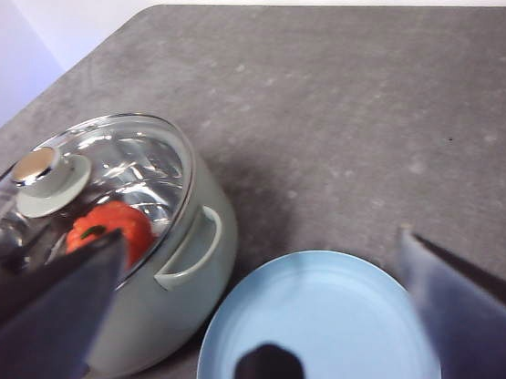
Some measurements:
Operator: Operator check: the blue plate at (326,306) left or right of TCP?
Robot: Right, as far as I can tell.
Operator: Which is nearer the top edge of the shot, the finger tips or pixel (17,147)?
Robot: Pixel (17,147) is nearer the top of the shot than the finger tips.
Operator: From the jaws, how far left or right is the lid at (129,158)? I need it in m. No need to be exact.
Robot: Approximately 0.15 meters left.
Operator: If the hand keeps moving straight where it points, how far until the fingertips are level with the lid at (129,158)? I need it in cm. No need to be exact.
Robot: Looks like 33 centimeters.
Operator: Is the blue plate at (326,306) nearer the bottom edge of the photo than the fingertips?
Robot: Yes.
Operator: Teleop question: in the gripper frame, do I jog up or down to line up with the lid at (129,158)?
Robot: The gripper should go down.
